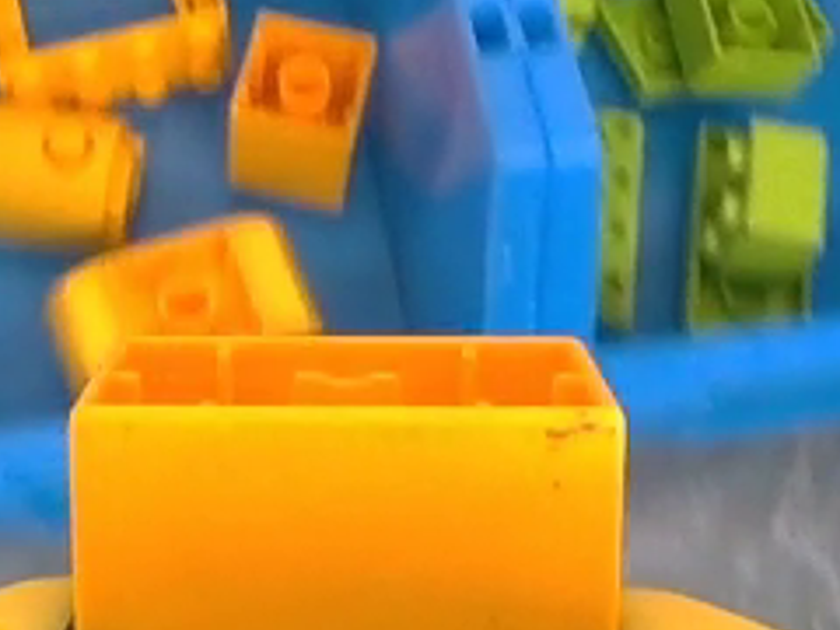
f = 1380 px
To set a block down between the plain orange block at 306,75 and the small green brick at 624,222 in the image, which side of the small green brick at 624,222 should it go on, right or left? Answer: Left
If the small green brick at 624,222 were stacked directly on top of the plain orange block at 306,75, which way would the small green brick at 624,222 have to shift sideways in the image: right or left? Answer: Left
